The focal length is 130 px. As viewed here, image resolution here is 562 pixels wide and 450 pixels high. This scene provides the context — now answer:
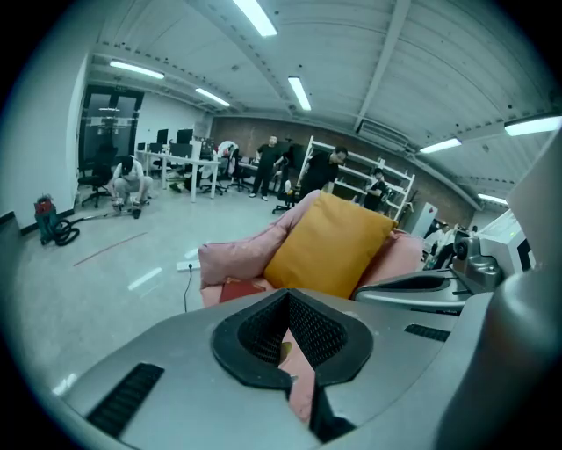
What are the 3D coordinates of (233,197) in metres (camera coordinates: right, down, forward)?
(-1.117, -0.628, 2.819)

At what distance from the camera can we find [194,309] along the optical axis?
67.8cm

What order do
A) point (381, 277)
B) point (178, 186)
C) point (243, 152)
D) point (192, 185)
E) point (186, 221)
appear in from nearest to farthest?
point (381, 277)
point (186, 221)
point (192, 185)
point (178, 186)
point (243, 152)

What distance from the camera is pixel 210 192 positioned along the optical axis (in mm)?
2683

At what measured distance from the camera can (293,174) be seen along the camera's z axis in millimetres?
3734

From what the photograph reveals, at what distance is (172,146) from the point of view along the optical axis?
71.03 inches

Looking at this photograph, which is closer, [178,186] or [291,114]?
[178,186]

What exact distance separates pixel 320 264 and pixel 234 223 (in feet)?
5.345

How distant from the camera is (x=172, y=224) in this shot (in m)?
1.366

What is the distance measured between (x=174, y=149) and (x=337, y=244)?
2949mm

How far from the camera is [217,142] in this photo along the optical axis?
4.332m

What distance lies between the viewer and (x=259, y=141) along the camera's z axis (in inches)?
156.93

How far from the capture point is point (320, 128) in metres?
3.422

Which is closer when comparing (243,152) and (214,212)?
(214,212)

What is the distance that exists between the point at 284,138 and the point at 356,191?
8.984 feet

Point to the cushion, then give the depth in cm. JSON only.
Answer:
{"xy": [327, 242], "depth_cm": 48.4}

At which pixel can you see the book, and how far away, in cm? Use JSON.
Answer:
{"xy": [235, 289], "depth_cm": 43.0}

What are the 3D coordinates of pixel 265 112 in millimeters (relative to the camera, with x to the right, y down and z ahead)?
(-586, -3756, 3591)

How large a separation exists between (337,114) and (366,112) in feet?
2.706
